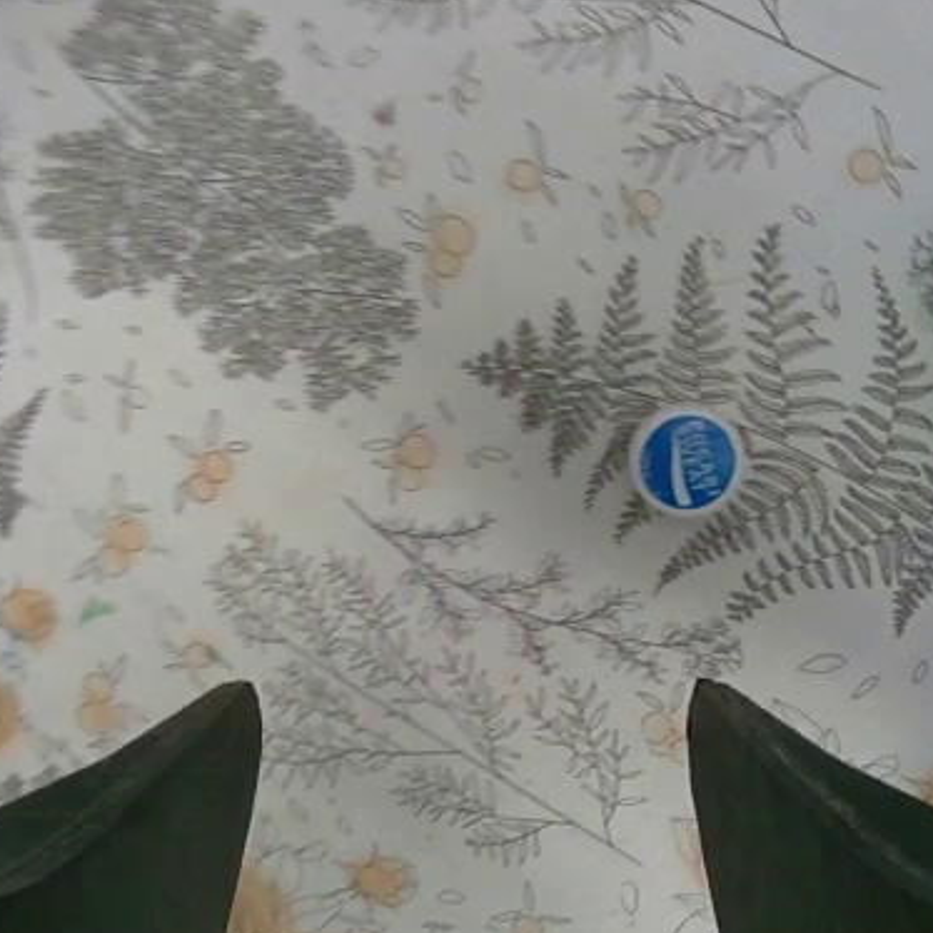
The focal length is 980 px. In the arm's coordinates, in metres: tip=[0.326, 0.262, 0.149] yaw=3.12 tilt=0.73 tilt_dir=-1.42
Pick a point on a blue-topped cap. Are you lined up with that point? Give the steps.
Blue-topped cap: pixel (684, 450)
Going straight down, the gripper lands at: (551, 575)
Gap right in the image ≈ 0.036 m
Gap up in the image ≈ 0.036 m
Image right, in the arm's axes = (cos(yaw), sin(yaw)) = (cos(3.12), sin(3.12)) = (-1.000, 0.022)
Image up, in the arm's axes = (-sin(yaw), cos(yaw)) = (-0.022, -1.000)
Move = gap right × image right + gap up × image up = 0.036 × (-1.000, 0.022) + 0.036 × (-0.022, -1.000) = (-0.037, -0.035) m
Target = tip + move = (0.326, 0.262) + (-0.037, -0.035) = (0.289, 0.227) m
Distance to move = √((-0.037)² + (-0.035)²) = 0.051 m
Lined up (within 0.02 m)? 0.051 ≥ 0.02, so no
